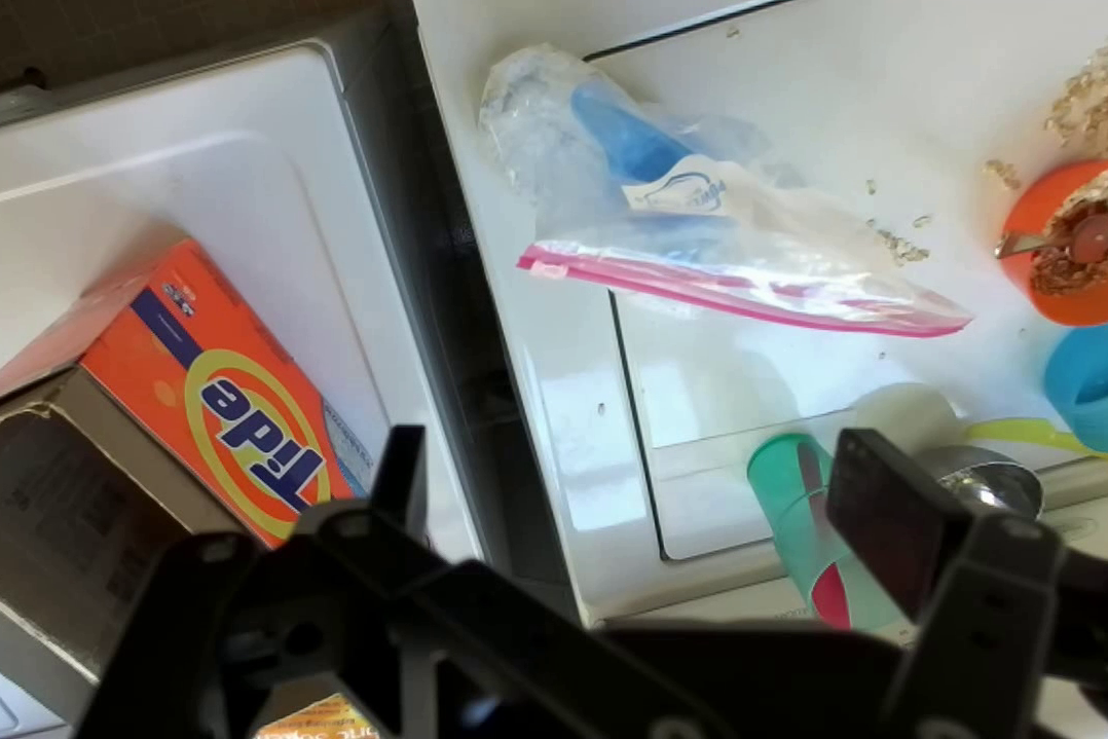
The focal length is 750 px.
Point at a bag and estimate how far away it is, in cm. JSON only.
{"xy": [681, 218], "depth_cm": 33.9}
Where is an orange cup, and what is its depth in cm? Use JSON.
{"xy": [1102, 303], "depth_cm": 52.6}
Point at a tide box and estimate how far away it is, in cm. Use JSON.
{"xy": [152, 432], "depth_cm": 36.9}
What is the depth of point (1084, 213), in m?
0.511
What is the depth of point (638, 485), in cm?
63.3
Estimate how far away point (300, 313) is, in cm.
54.5
